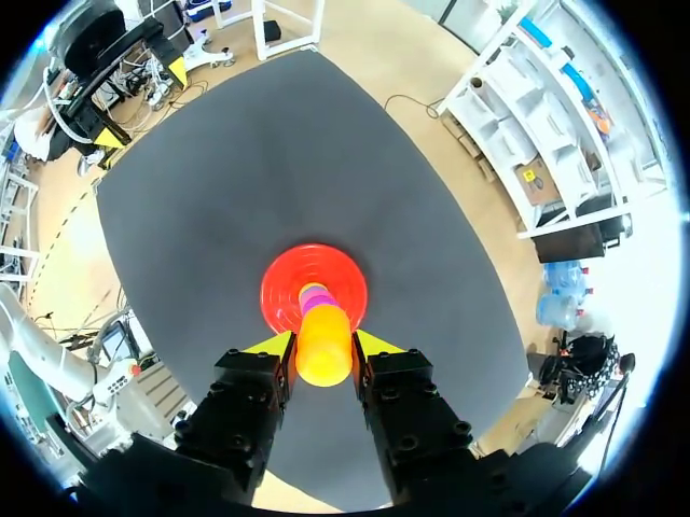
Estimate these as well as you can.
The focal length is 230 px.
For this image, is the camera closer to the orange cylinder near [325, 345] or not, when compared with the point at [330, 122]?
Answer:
yes
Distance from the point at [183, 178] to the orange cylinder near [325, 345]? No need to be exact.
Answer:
approximately 42 centimetres
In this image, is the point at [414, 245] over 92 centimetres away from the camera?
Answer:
no
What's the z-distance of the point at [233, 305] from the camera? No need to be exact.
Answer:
approximately 35 centimetres
